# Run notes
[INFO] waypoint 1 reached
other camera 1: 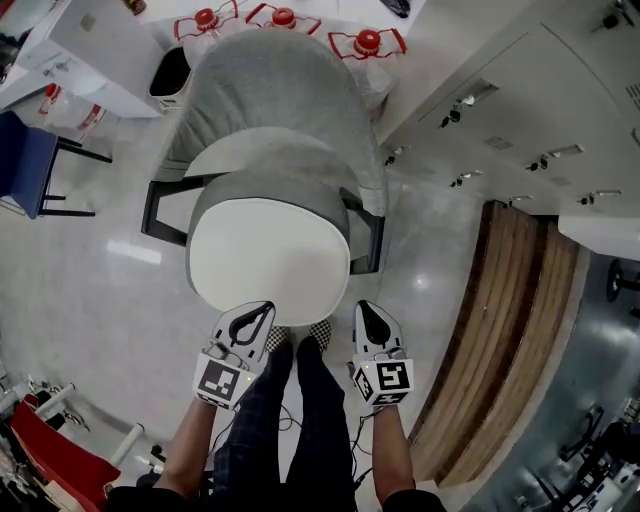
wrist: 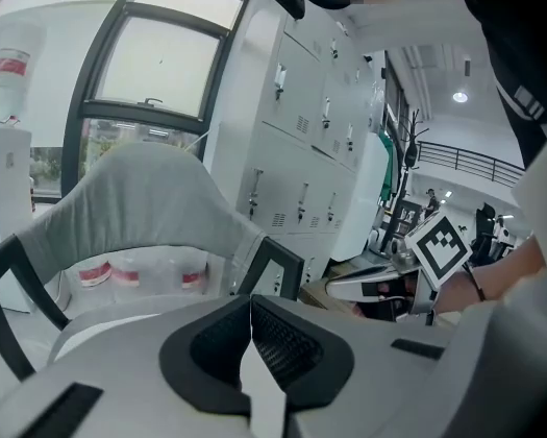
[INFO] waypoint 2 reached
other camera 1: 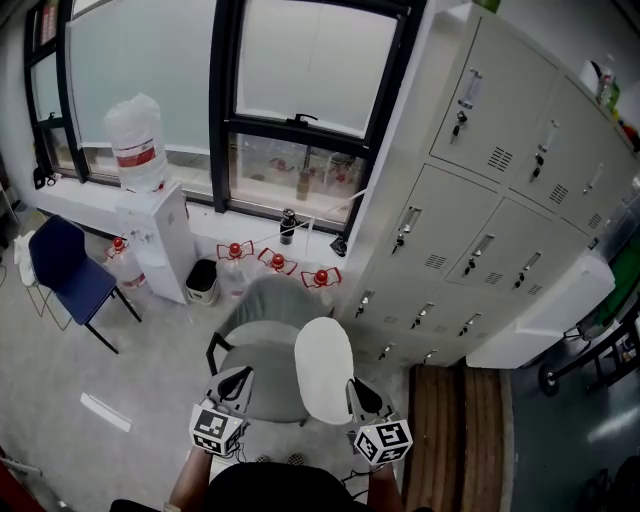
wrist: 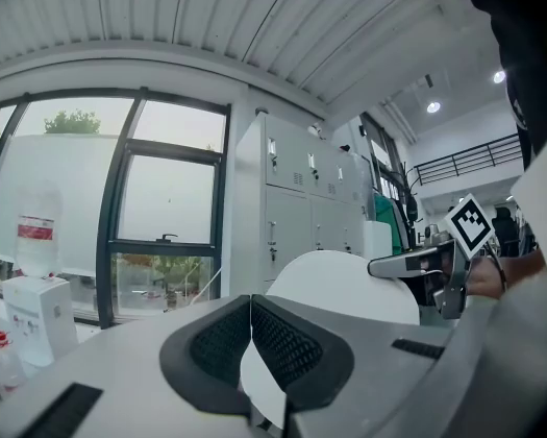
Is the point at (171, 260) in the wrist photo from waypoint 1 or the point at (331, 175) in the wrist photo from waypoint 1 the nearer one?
The point at (171, 260) in the wrist photo from waypoint 1.
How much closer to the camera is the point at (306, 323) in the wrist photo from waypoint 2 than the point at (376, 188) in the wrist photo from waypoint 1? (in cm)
124.9 cm.
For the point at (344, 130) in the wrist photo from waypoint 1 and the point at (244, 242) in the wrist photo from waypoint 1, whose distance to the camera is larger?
The point at (344, 130) in the wrist photo from waypoint 1.
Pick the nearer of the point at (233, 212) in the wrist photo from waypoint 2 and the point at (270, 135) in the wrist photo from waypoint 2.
The point at (270, 135) in the wrist photo from waypoint 2.
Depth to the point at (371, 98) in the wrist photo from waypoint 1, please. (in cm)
About 100.2 cm.
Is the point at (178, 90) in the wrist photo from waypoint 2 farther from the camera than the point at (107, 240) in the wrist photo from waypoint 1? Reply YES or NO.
YES.
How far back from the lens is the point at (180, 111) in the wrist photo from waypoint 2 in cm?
About 131.8 cm.
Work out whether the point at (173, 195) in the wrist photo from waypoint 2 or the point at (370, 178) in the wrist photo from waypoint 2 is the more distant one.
The point at (370, 178) in the wrist photo from waypoint 2.
